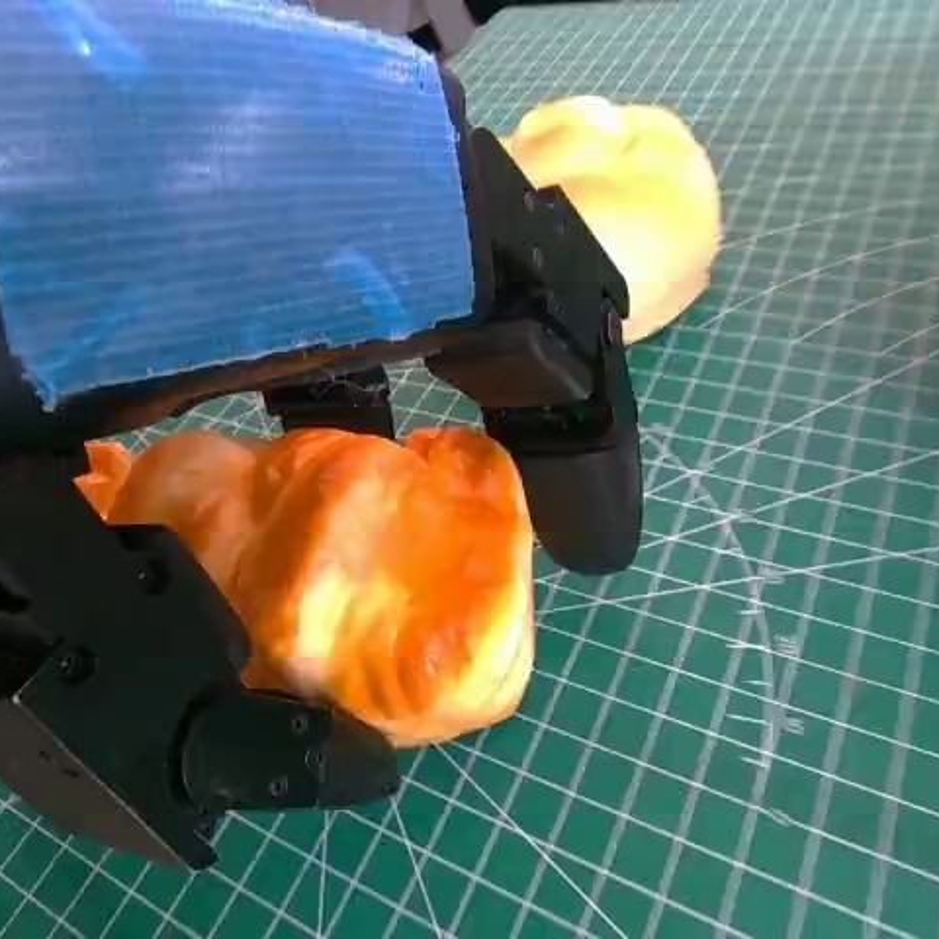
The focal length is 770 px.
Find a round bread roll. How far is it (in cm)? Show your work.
Position in the image: (626, 165)
Opposite edges: (573, 98), (696, 296)
Size in the image = √((696 - 573)² + (296 - 98)²) = 233 px
True size ≈ 5.9 cm
Depth = focal length · true size / size in the image = 770 · 5.9 / 233 = 19.5 cm
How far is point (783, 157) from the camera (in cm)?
25.2
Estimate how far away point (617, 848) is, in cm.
12.6
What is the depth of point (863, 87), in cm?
27.0
